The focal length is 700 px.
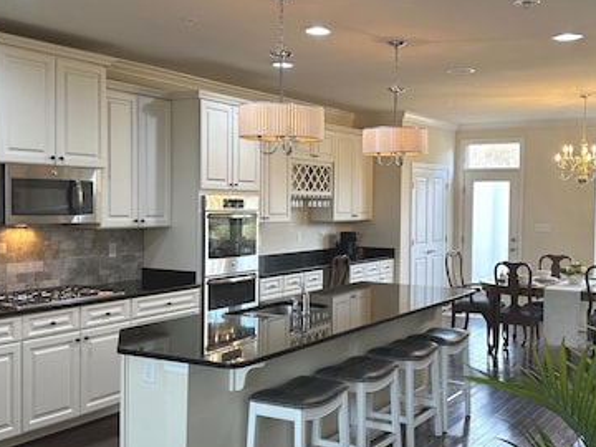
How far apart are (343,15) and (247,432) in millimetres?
2413

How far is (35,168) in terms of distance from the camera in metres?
4.80

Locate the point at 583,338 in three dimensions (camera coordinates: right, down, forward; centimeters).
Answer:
(301, 121, 714)

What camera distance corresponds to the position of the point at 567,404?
170cm

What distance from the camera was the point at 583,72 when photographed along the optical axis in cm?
567

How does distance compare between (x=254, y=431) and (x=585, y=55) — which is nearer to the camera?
(x=254, y=431)

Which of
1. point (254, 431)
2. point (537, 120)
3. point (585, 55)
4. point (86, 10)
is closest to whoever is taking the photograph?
point (254, 431)

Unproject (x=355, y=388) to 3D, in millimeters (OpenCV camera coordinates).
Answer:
(324, 926, 3892)

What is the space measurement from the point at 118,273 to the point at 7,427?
173 cm

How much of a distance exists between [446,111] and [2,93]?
17.4 ft

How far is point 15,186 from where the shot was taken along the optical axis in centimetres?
471

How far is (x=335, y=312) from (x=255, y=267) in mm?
2102

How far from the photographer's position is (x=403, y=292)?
5.22m

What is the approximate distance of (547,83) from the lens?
629 centimetres

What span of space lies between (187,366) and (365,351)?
5.66ft

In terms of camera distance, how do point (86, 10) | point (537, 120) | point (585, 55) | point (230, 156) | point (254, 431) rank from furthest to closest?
point (537, 120), point (230, 156), point (585, 55), point (86, 10), point (254, 431)

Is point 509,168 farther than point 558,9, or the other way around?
point 509,168

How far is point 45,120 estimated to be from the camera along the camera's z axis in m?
4.85

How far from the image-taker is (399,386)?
4691mm

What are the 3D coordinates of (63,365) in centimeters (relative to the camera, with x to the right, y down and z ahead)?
(-154, 94, 472)

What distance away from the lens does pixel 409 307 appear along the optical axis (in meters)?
4.53

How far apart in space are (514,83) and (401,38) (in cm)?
211

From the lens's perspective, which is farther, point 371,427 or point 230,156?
point 230,156
